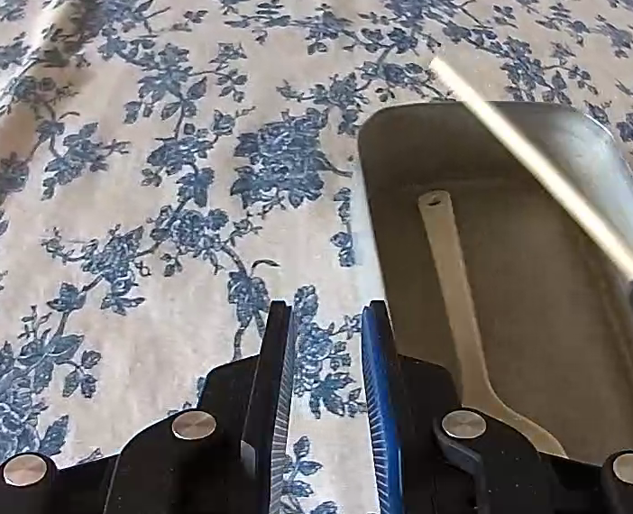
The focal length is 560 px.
**Question:** the camera and the spot at (487,456) more than 5 cm apart?
A) Yes
B) No
**Answer:** A) Yes

**Question:** From the camera's point of view, which is nearer: the spot at (72,489) or the spot at (53,387)?
A) the spot at (72,489)
B) the spot at (53,387)
**Answer:** A) the spot at (72,489)

**Question:** What's the depth of the spot at (64,327) in this frame?
A) 121 cm
B) 69 cm
C) 40 cm
D) 23 cm
**Answer:** D) 23 cm

**Question:** Say the depth of the spot at (181,214).
A) 9 cm
B) 45 cm
C) 15 cm
D) 26 cm
**Answer:** D) 26 cm

**Question:** What is the depth value of the spot at (367,144)?
A) 23 cm
B) 47 cm
C) 33 cm
**Answer:** A) 23 cm

**Question:** How far is the spot at (602,188) from where the picture was taken?
A) 49 cm
B) 34 cm
C) 23 cm
**Answer:** C) 23 cm

**Question:** how far away is the spot at (602,188) from the spot at (367,144)
A) 11 cm
B) 6 cm
**Answer:** A) 11 cm

